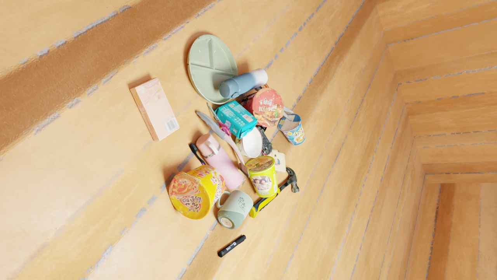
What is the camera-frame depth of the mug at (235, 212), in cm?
115.5
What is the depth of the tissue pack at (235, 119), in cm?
118.0
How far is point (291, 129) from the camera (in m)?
1.430
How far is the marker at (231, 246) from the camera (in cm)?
118.2
